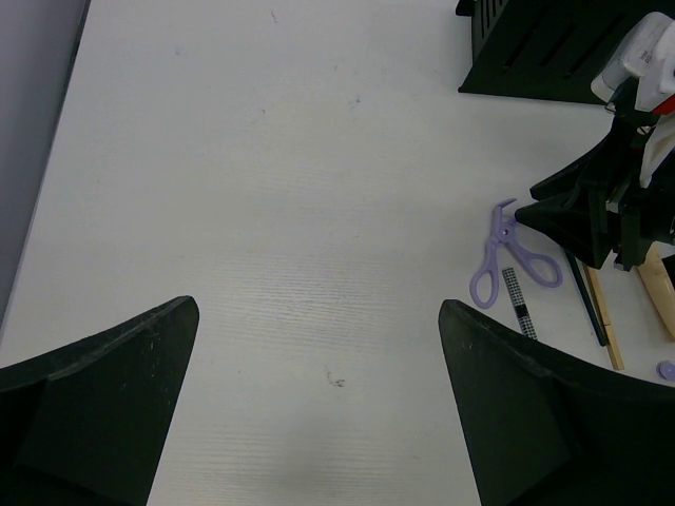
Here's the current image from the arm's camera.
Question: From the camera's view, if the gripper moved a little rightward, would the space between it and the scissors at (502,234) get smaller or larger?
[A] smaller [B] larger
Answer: [A]

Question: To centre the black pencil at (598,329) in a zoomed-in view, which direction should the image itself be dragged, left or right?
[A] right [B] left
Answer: [B]

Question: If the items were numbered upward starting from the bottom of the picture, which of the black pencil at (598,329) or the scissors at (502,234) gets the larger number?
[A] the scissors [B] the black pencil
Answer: [A]

